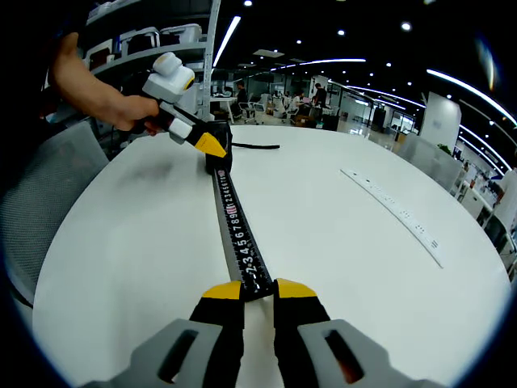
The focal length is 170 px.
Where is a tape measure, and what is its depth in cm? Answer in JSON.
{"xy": [246, 267], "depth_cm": 12.9}
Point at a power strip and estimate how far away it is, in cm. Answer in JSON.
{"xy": [376, 191], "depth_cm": 29.2}
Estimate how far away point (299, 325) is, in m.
0.06
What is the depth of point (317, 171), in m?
0.33
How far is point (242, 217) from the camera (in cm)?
18.3
